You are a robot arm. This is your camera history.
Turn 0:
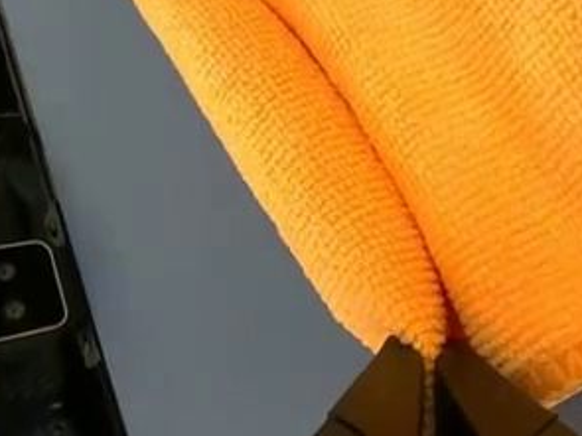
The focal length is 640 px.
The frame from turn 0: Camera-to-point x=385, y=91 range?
125 millimetres

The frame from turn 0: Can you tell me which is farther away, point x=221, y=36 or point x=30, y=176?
point x=30, y=176

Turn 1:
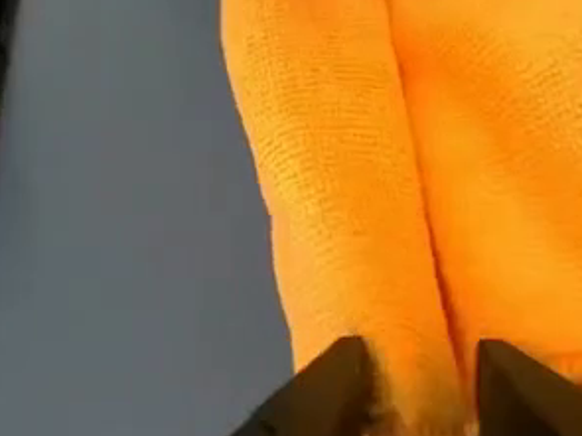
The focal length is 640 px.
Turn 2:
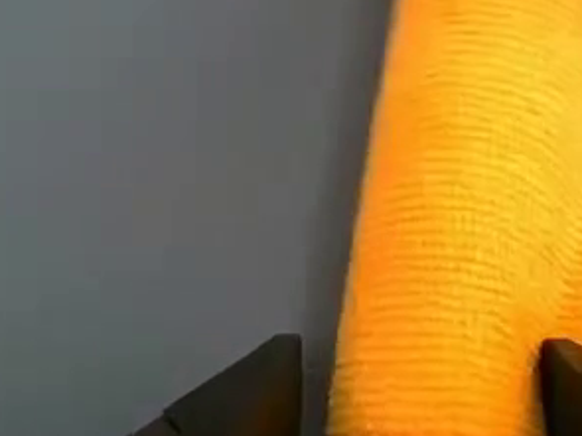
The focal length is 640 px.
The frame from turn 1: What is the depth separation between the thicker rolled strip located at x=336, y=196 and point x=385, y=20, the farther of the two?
29 millimetres

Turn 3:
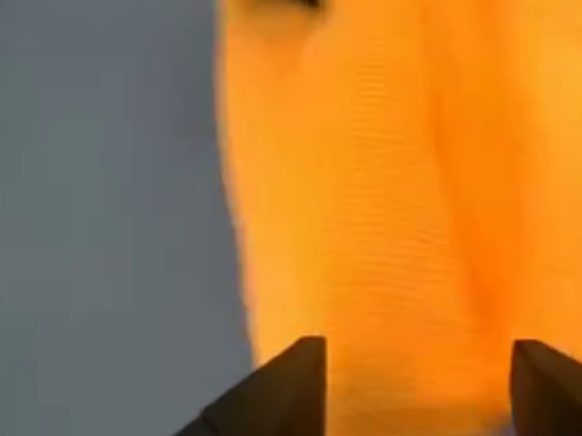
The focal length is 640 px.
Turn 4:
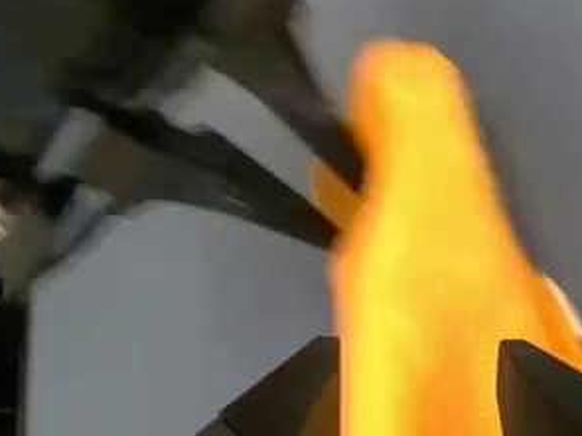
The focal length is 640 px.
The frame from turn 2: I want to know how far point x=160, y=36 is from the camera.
151 millimetres

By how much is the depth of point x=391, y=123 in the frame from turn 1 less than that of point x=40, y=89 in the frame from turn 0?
199 millimetres

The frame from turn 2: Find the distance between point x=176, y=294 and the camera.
120 millimetres

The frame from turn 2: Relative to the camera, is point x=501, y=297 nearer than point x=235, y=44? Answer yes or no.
yes

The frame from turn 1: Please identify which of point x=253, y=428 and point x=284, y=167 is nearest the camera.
point x=253, y=428

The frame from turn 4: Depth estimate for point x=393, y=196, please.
183 millimetres

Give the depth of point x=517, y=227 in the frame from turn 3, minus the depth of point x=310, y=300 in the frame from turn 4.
-141 millimetres

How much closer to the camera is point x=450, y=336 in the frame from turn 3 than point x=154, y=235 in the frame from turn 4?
290 millimetres

